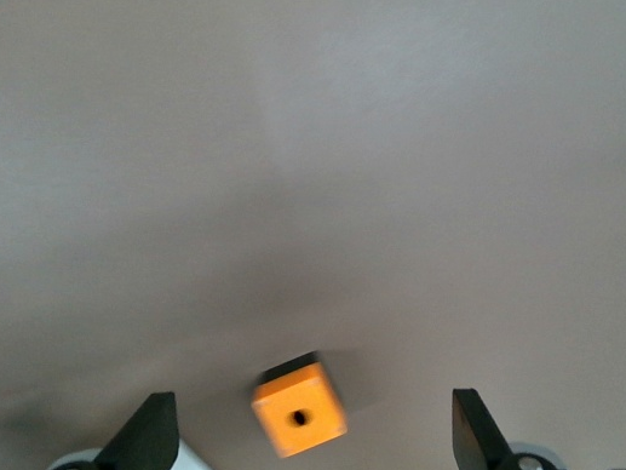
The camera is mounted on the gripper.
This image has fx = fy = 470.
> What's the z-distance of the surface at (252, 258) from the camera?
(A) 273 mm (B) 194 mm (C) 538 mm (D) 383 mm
C
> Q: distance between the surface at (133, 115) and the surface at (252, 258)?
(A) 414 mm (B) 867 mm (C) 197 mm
C
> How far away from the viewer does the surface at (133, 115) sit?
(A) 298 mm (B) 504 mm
B
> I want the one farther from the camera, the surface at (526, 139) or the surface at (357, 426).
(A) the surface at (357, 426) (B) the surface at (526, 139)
A
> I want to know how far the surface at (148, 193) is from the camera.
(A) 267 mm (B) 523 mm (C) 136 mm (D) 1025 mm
B
